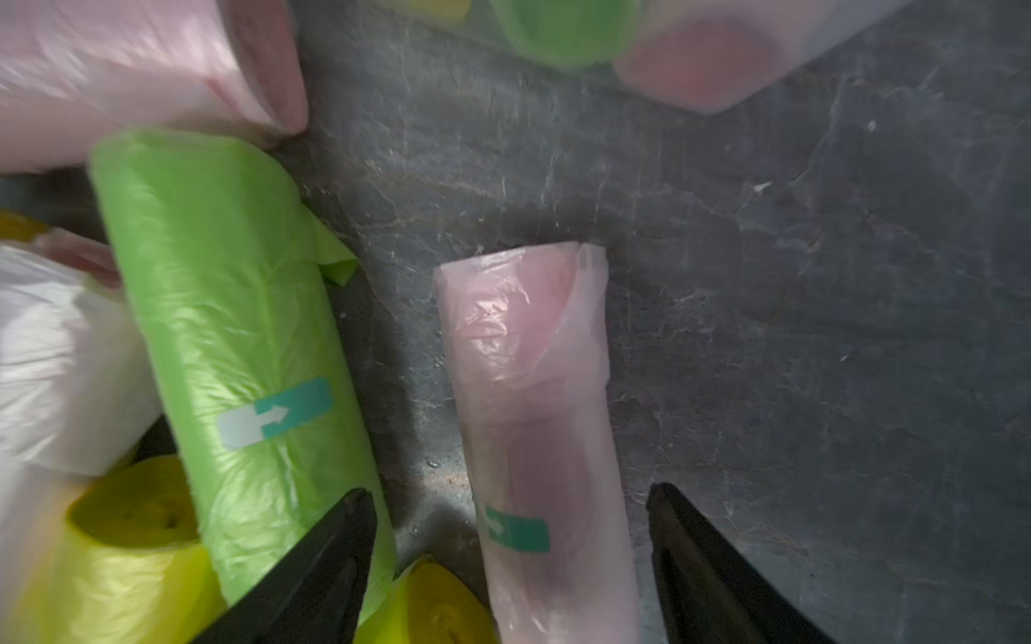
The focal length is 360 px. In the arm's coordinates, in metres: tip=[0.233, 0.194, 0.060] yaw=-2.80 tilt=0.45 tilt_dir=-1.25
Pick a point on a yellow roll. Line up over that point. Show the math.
Yellow roll: at (123, 584)
Where the gripper would land: (509, 502)
Offset right in the image: about -0.110 m
Offset up in the image: about -0.022 m
Image right, in the arm's axes = (cos(yaw), sin(yaw)) = (cos(-2.80), sin(-2.80)) = (-0.942, -0.335)
Image up, in the arm's axes = (-sin(yaw), cos(yaw)) = (0.335, -0.942)
Move = offset right * image right + offset up * image up = -0.110 * (-0.942, -0.335) + (-0.022) * (0.335, -0.942) = (0.096, 0.058) m
Goal = tip + move = (0.233, 0.194) + (0.096, 0.058) = (0.329, 0.252) m
Distance to move = sqrt(0.096^2 + 0.058^2) = 0.112 m
Already lined up (within 0.02 m)? 0.112 >= 0.02, so no
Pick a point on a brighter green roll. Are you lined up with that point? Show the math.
Brighter green roll: at (220, 244)
Where the gripper would land: (509, 502)
Offset right in the image: about -0.079 m
Offset up in the image: about 0.067 m
Image right, in the arm's axes = (cos(yaw), sin(yaw)) = (cos(-2.80), sin(-2.80)) = (-0.942, -0.335)
Image up, in the arm's axes = (-sin(yaw), cos(yaw)) = (0.335, -0.942)
Move = offset right * image right + offset up * image up = -0.079 * (-0.942, -0.335) + 0.067 * (0.335, -0.942) = (0.097, -0.037) m
Goal = tip + move = (0.233, 0.194) + (0.097, -0.037) = (0.330, 0.157) m
Distance to move = sqrt(0.097^2 + (-0.037)^2) = 0.104 m
Lined up (within 0.02 m)? 0.104 >= 0.02, so no
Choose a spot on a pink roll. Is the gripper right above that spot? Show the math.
Pink roll: at (105, 65)
Where the gripper would land: (509, 502)
Offset right in the image: about -0.111 m
Offset up in the image: about 0.113 m
Image right, in the arm's axes = (cos(yaw), sin(yaw)) = (cos(-2.80), sin(-2.80)) = (-0.942, -0.335)
Image up, in the arm's axes = (-sin(yaw), cos(yaw)) = (0.335, -0.942)
Move = offset right * image right + offset up * image up = -0.111 * (-0.942, -0.335) + 0.113 * (0.335, -0.942) = (0.142, -0.069) m
Goal = tip + move = (0.233, 0.194) + (0.142, -0.069) = (0.375, 0.125) m
Distance to move = sqrt(0.142^2 + (-0.069)^2) = 0.158 m
Lined up (within 0.02 m)? 0.158 >= 0.02, so no
